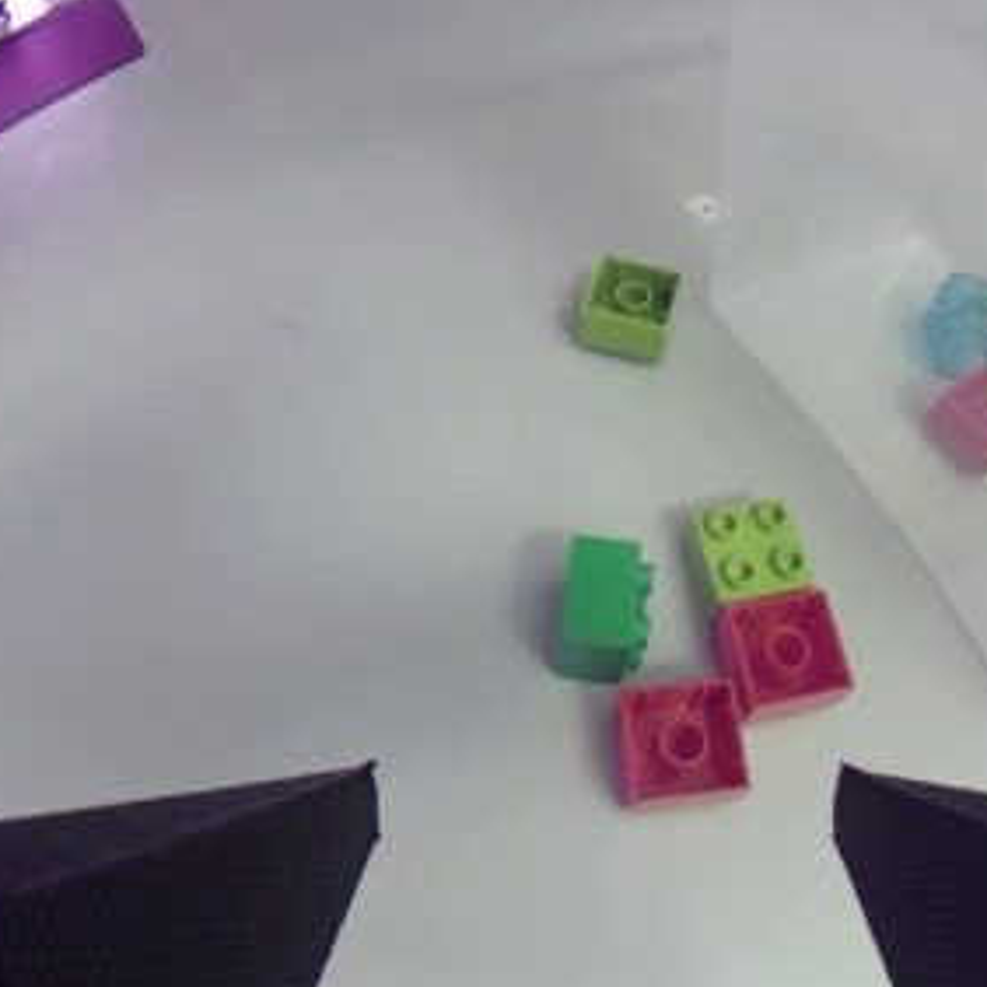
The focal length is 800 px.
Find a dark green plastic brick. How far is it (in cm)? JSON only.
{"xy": [603, 600], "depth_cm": 21.3}
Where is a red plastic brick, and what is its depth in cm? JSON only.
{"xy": [680, 736], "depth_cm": 21.4}
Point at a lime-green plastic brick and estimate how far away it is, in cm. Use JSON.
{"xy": [631, 302], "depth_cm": 28.3}
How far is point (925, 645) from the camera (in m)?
0.250
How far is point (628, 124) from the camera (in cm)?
35.9
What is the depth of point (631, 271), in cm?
28.3
